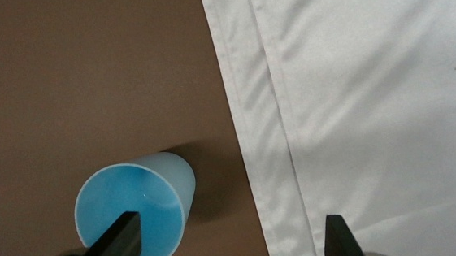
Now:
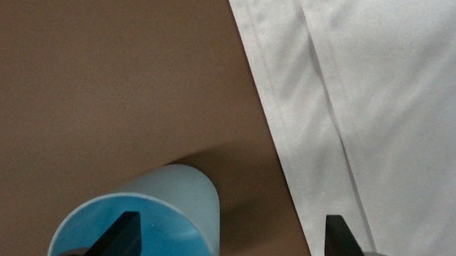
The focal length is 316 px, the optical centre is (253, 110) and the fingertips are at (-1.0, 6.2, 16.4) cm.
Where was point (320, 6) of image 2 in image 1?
[276, 45]
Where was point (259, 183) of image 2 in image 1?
[226, 170]
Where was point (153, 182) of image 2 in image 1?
[149, 162]
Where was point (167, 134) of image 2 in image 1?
[161, 129]
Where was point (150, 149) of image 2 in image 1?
[147, 139]
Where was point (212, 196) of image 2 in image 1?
[190, 177]
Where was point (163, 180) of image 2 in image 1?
[156, 161]
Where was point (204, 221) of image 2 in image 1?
[183, 195]
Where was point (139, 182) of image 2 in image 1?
[139, 161]
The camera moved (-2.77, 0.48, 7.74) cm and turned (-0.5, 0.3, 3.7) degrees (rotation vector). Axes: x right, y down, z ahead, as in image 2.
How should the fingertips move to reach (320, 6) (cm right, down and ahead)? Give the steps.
In image 1: (276, 45)
Lens distortion: small
Without the rotation = (276, 45) rotated by (0.5, -0.3, -3.7) degrees = (270, 41)
Parallax in x = 270 - 320 = -50 px
Pixels from centre = 270 - 253 = 17 px
Depth = (focal length * move right - pixels from centre * move ahead) / parallax = (316 * (-2.77) - 17 * 7.74) / (-50) = (-875.32 - 131.58) / (-50) = -1006.9 / (-50) = 20.1 cm
Right of the camera = (x - centre x) * depth / focal length = (320 - 253) * 20.1 / 316 = 4.3 cm
Down from the camera = (y - centre y) * depth / focal length = (6 - 110) * 20.1 / 316 = -6.6 cm
Offset = (right, down, depth) - fingertips = (4.3, -6.6, 20.1) - (-1.0, 6.2, 16.4) = (5.3, -12.8, 3.7) cm
Would the fingertips close on that exact spot? no
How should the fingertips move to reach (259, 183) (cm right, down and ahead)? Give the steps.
In image 1: (226, 170)
Lens distortion: small
Without the rotation = (226, 170) rotated by (0.5, -0.3, -3.7) degrees = (228, 169)
Parallax in x = 228 - 259 = -31 px
Pixels from centre = 228 - 253 = -25 px
Depth = (focal length * move right - pixels from centre * move ahead) / parallax = (316 * (-2.77) - (-25) * 7.74) / (-31) = (-875.32 - (-193.5)) / (-31) = -681.82 / (-31) = 22.0 cm
Right of the camera = (x - centre x) * depth / focal length = (259 - 253) * 22.0 / 316 = 0.4 cm
Down from the camera = (y - centre y) * depth / focal length = (183 - 110) * 22.0 / 316 = 5.1 cm
Offset = (right, down, depth) - fingertips = (0.4, 5.1, 22.0) - (-1.0, 6.2, 16.4) = (1.4, -1.1, 5.6) cm
Would the fingertips close on that exact spot? no
